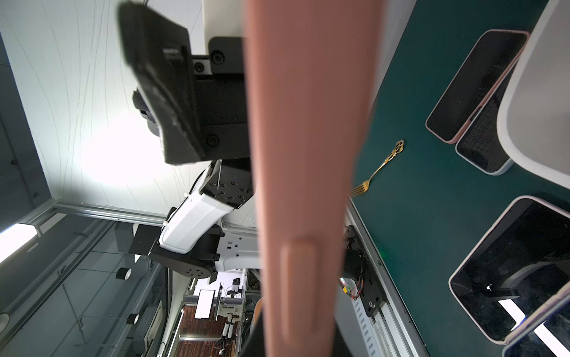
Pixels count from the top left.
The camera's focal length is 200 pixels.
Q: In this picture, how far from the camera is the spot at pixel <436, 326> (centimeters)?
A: Depth: 29.5 cm.
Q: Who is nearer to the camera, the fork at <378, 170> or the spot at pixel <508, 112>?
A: The spot at pixel <508, 112> is closer.
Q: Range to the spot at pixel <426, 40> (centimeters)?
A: Depth: 42.4 cm.
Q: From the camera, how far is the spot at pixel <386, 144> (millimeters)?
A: Depth: 484 mm.
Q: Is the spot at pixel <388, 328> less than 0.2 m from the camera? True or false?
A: False
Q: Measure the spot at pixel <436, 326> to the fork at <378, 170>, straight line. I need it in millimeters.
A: I get 294 mm.
